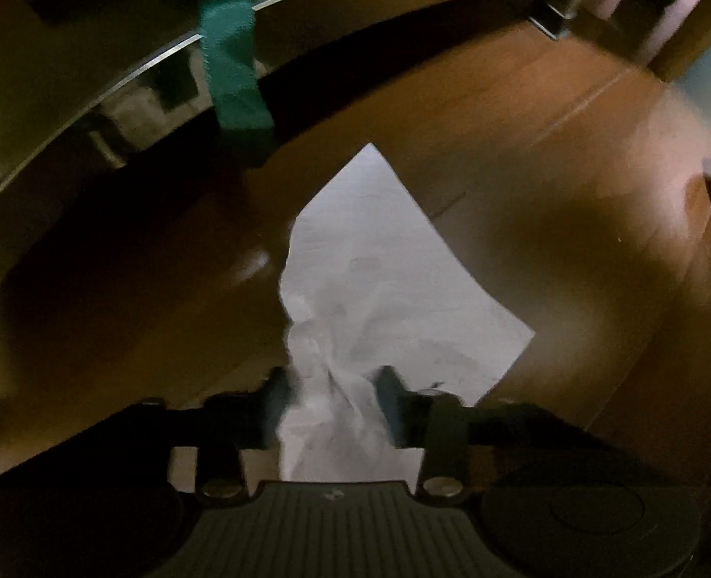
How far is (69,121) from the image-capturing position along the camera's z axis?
78mm

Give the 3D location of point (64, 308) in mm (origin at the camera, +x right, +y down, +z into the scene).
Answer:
(-165, 12, 169)

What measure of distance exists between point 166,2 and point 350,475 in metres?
0.20

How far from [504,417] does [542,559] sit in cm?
4.6

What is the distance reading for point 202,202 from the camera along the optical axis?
18.7 cm

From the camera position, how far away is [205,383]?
0.541 ft

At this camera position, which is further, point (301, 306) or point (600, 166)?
point (600, 166)

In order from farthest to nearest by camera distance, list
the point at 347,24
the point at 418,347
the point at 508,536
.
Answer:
the point at 418,347
the point at 347,24
the point at 508,536

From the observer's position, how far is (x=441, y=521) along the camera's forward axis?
2.06 inches

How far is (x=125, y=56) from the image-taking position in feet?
0.28

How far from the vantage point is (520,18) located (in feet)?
0.79

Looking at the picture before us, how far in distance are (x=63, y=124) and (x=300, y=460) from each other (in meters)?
0.16

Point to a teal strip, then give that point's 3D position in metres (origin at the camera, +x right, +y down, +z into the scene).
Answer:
(232, 66), at (-0.033, -0.062, 0.088)

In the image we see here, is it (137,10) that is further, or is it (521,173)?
(521,173)

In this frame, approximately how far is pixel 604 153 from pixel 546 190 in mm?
72

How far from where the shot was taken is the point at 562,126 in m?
0.21

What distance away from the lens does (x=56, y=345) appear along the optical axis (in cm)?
16.4

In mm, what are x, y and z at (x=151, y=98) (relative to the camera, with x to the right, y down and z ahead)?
(-62, -59, 93)

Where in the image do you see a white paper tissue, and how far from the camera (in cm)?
(377, 263), 17.6 cm

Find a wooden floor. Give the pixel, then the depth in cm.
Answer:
[563,231], 19.3 cm
